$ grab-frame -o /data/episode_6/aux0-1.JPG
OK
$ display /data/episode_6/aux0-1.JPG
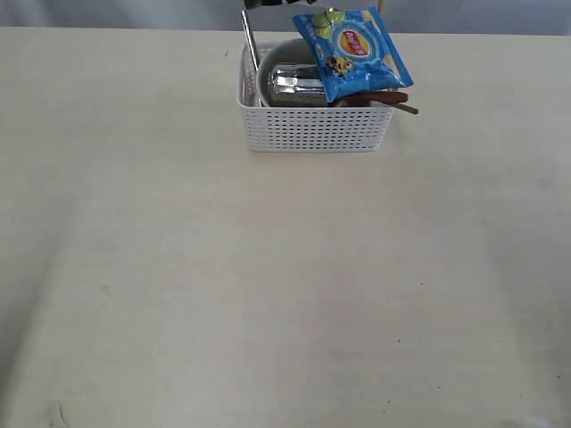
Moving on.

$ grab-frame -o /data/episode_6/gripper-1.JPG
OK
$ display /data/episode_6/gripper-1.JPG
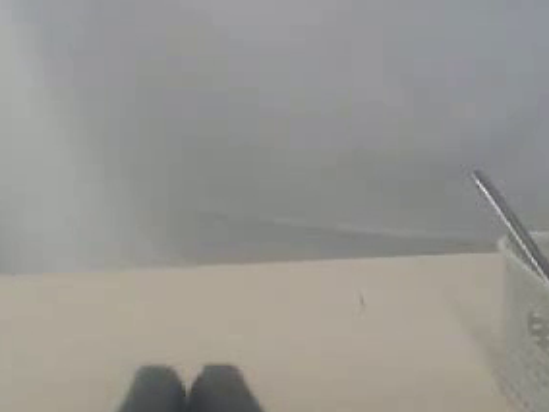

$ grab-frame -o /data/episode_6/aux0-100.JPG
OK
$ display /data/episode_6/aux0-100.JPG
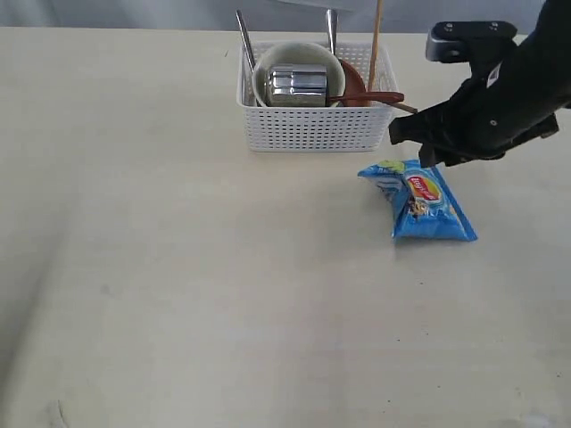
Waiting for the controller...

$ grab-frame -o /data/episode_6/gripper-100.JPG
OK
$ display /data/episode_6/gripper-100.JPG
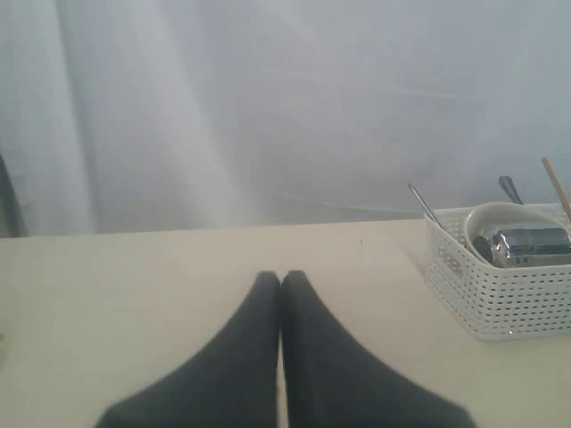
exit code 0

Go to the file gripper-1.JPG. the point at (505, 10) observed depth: 0.837 m
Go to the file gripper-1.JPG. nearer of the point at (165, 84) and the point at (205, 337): The point at (205, 337)
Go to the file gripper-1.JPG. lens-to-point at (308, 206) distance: 0.910 m
